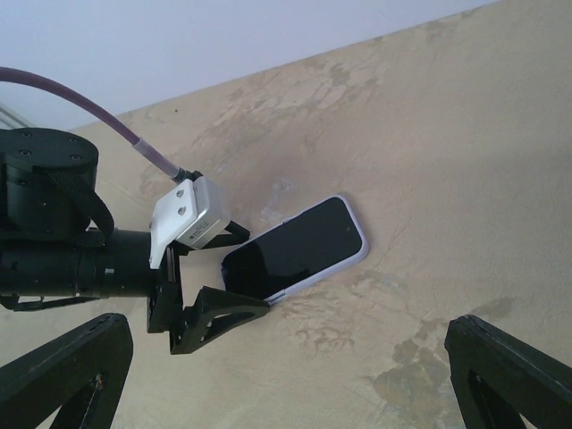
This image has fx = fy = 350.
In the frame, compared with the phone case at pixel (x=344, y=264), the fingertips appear lower.
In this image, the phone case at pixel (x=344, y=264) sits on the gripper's right.
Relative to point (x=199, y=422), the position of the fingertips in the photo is higher.
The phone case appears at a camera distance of 311 mm.
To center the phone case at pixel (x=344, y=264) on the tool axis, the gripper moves 49 mm right and 106 mm down.
